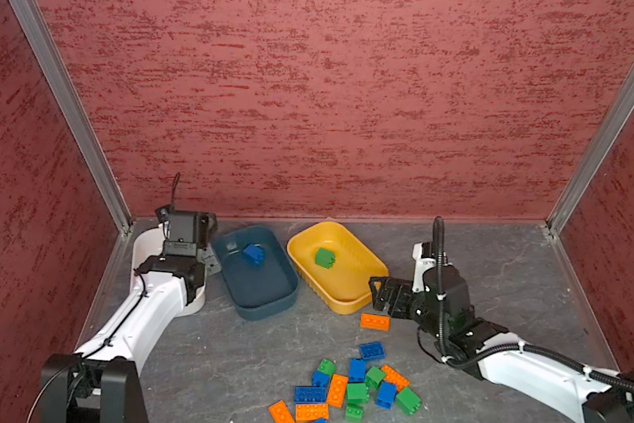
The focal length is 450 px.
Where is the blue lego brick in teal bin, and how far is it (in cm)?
(253, 254), 114.5 cm
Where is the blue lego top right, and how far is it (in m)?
(369, 351), 0.975 m
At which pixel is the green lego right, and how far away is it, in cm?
(407, 398), 89.9 cm
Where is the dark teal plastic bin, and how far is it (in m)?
(282, 281), 1.100 m
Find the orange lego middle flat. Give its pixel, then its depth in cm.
(305, 412), 88.7 cm
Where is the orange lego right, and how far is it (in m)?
(401, 383), 0.934 m
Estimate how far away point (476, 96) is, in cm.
97.7
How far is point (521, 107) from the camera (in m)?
1.002
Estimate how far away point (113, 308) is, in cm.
107.1
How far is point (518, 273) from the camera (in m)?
1.134
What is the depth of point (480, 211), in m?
1.251
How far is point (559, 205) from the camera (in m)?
1.209
